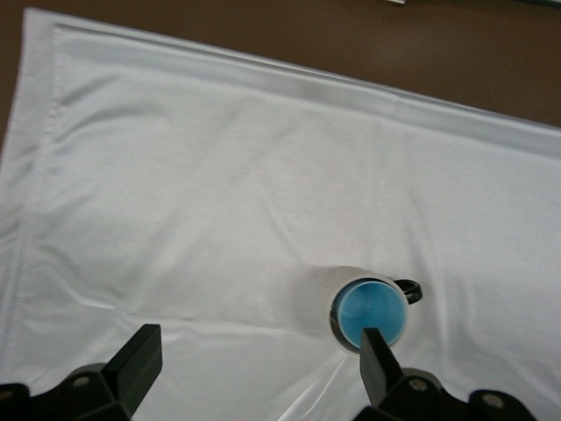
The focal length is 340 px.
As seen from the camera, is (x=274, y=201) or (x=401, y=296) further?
(x=274, y=201)

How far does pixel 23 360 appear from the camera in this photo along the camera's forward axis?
436 millimetres

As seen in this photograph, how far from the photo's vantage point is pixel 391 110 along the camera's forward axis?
0.464 metres

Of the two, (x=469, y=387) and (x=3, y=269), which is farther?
(x=469, y=387)

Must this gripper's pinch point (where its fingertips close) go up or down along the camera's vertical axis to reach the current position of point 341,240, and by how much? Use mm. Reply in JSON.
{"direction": "up", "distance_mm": 27}

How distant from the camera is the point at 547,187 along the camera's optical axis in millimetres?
474

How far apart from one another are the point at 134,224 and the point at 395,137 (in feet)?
1.213

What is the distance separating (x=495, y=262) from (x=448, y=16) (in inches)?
13.75

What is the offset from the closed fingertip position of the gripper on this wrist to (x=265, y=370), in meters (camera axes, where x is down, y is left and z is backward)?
(0.147, 0.014, -0.289)

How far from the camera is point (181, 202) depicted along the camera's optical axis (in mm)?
449

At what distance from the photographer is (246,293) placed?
17.82 inches

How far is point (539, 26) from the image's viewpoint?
473 millimetres

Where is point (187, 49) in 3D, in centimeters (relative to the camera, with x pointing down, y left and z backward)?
(-21.9, 12.8, -45.0)

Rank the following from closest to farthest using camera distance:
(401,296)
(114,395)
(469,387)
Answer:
(114,395), (401,296), (469,387)

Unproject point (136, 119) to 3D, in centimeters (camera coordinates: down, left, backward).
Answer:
(-12.5, 19.4, -44.6)

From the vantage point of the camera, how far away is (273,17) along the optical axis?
458 mm

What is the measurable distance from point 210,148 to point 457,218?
350 millimetres

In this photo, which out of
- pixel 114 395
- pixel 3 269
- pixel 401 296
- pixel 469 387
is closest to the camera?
pixel 114 395

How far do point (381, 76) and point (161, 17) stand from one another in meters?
0.307

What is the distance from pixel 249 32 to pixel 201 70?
0.276 ft

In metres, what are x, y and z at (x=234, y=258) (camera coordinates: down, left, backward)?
(0.058, 0.065, -0.452)

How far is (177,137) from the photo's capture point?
449 mm

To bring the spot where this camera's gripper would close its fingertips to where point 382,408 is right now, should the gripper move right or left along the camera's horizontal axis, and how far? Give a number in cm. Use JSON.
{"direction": "right", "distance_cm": 3.7}

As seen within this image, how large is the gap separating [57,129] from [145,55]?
0.151m

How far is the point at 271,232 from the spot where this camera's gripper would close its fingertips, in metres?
0.293

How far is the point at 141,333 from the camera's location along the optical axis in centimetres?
13.9
